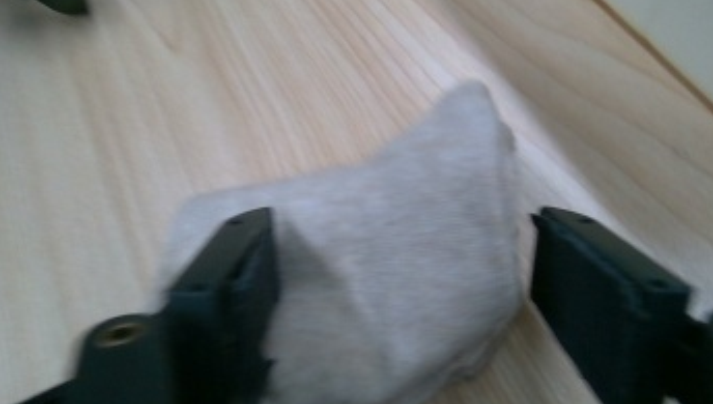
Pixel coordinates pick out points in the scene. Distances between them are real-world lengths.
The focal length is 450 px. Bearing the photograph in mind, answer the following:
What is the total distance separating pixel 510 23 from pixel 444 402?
0.118 meters

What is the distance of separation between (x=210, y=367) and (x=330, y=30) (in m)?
0.130

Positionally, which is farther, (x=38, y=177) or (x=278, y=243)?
(x=38, y=177)

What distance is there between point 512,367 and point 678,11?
10.0cm

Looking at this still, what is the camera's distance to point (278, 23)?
16.9cm

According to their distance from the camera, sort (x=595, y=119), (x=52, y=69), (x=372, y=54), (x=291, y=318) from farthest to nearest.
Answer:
(x=52, y=69)
(x=372, y=54)
(x=595, y=119)
(x=291, y=318)

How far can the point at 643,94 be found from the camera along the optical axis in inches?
5.04

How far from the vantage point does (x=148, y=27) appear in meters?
0.183

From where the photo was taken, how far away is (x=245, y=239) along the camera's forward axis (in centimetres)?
8.2

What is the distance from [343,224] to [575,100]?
0.084 m

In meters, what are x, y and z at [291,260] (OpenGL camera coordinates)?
(-0.014, -0.012, -0.097)

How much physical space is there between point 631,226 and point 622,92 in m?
0.042

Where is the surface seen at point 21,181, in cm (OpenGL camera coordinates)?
(-12.3, 0.8, -16.7)

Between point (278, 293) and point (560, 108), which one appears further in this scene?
point (560, 108)

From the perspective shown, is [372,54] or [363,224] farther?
[372,54]

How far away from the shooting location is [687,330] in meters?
0.062

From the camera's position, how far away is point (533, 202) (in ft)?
0.405

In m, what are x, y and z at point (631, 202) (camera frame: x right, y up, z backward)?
(0.073, 0.000, -0.118)

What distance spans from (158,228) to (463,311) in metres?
0.104

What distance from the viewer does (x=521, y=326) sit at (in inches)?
4.40

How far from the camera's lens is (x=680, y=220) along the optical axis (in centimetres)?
11.3

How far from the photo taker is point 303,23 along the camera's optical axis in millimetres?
166

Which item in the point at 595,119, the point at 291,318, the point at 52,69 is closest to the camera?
the point at 291,318
